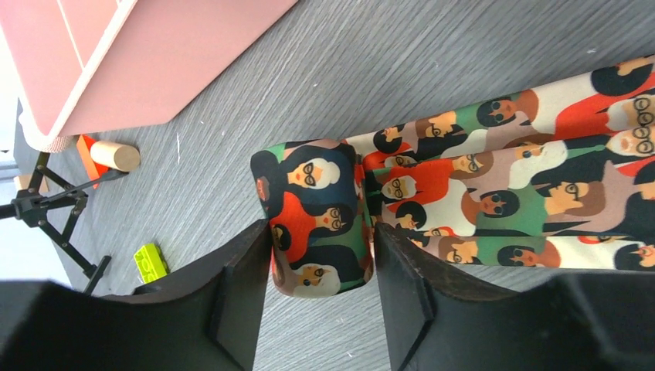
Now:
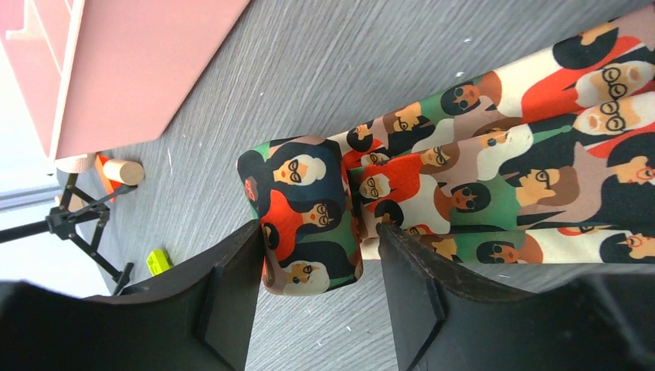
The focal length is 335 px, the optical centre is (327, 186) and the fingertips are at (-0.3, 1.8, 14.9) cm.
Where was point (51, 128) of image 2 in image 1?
[62, 103]
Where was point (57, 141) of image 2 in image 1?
[66, 118]
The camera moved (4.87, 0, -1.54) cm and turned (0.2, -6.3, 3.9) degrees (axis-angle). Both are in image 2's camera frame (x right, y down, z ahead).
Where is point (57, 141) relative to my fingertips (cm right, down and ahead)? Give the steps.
Same point in image 1: (66, 118)
Lens distortion: small
With the camera's turn undone = (66, 118) rotated by (-0.2, 6.3, -3.9) degrees = (117, 140)
Shift in x = 117 - 57 = 60 px
Pixels from centre = 117 - 327 = -210 px
Depth = (focal length * move right - pixels from centre * move ahead) / shift = (335 * 4.87 - (-210) * (-1.54)) / 60 = (1631.45 - 323.4) / 60 = 1308.05 / 60 = 21.8 cm
Right of the camera ≈ -17.8 cm
Down from the camera ≈ -2.9 cm
From the fingertips = (right, down, depth) - fingertips = (-17.8, -2.9, 21.8) - (-0.3, 1.8, 14.9) = (-17.5, -4.7, 6.9) cm
Between the fingers? no
